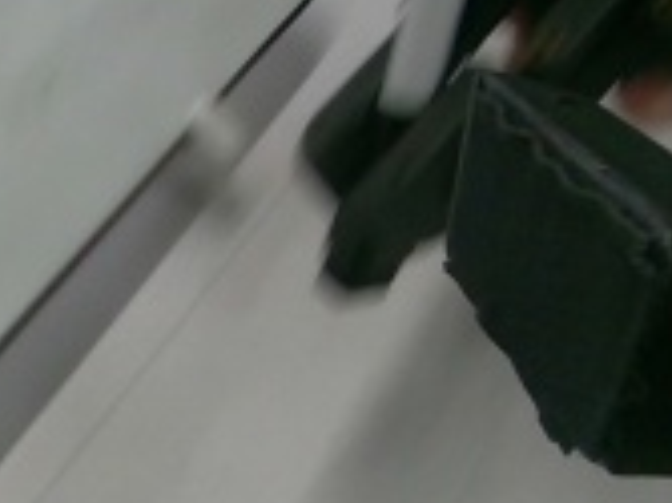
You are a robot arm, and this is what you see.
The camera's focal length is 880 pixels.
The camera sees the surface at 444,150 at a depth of 17.5 cm.
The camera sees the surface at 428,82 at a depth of 18.1 cm.
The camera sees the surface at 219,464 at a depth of 23.8 cm.
